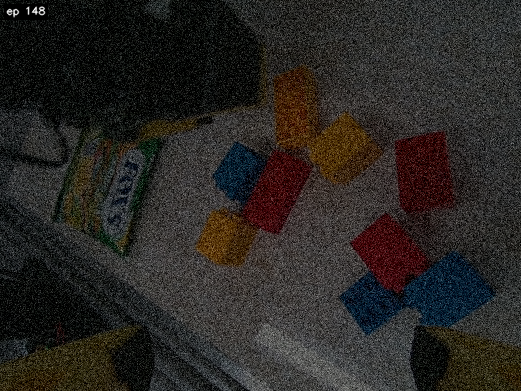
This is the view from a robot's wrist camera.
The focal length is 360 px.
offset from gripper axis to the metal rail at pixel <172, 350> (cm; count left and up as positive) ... (10.7, -20.6)
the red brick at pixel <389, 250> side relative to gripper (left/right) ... right
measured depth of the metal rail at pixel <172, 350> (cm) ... 35.0
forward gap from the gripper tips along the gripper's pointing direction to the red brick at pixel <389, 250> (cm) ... 12.0
